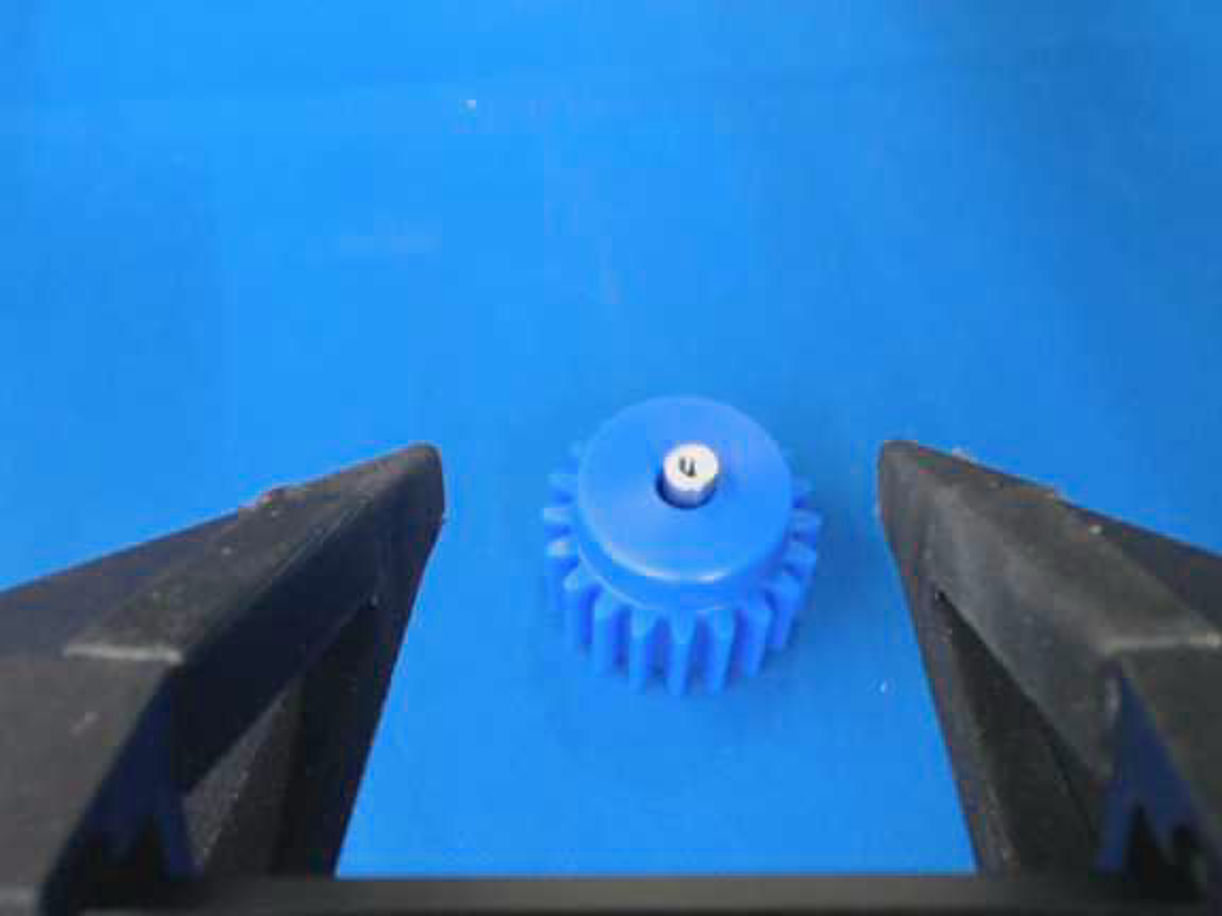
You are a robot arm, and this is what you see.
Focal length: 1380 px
Side to side, the width of the gear is about 61 millimetres.
Relative to the camera, the gear sits at a depth of 301 millimetres.
